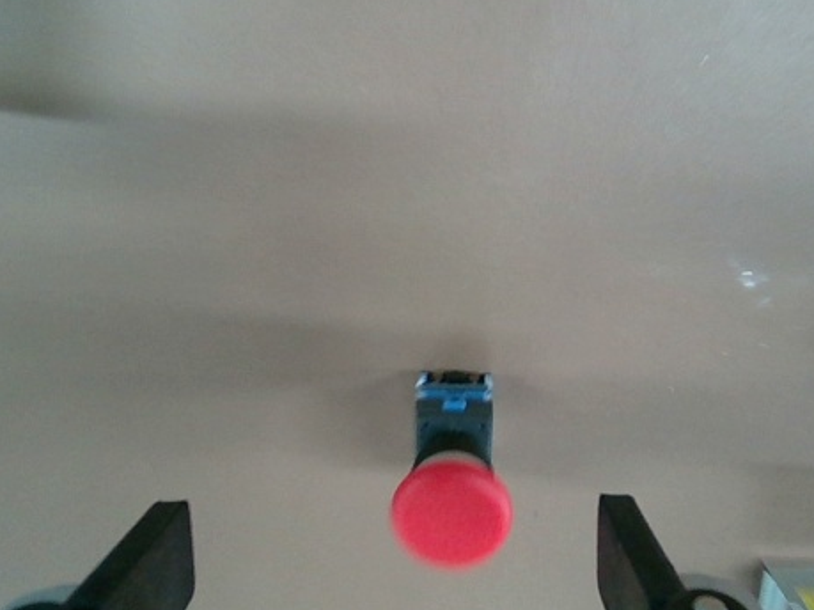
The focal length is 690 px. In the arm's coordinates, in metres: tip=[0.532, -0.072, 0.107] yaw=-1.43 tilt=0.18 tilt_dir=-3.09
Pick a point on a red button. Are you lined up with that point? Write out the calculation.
Red button: pixel (453, 492)
Spot straight below the gripper: (420, 329)
Error right in the image ≈ 0.012 m
Error up in the image ≈ -0.026 m
Image right, in the arm's axes = (cos(yaw), sin(yaw)) = (cos(-1.43), sin(-1.43)) = (0.140, -0.990)
Image up, in the arm's axes = (-sin(yaw), cos(yaw)) = (0.990, 0.140)
Move = error right × image right + error up × image up = 0.012 × (0.140, -0.990) + (-0.026) × (0.990, 0.140) = (-0.024, -0.016) m
New position = tip + move = (0.532, -0.072) + (-0.024, -0.016) = (0.508, -0.088) m
Length of the move = √((-0.024)² + (-0.016)²) = 0.029 m
Lined up (within 0.02 m)? 0.029 ≥ 0.02, so no
